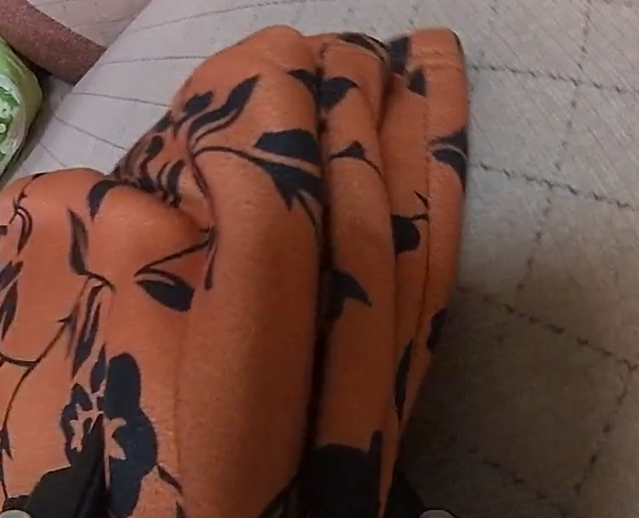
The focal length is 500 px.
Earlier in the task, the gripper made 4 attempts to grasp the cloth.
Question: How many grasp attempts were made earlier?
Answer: 4 attempts

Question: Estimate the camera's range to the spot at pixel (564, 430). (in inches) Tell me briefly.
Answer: 3.8 inches, roughly.

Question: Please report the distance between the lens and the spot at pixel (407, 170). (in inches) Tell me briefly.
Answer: 4.8 inches from the camera.

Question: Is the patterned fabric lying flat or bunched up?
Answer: It is bunched up into several thick folds.

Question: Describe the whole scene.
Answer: A piece of orange cloth with a dark floral and leaf print sits in folds on a light surface with stitched lines. Something green and white and something reddish-brown are partly visible at the upper left. Dark gripper parts show along the bottom edge.

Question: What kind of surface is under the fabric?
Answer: A pale, quilted-looking cloth surface with stitched lines

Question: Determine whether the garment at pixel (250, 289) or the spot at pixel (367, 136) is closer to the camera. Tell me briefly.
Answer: The garment at pixel (250, 289), by the look of it.

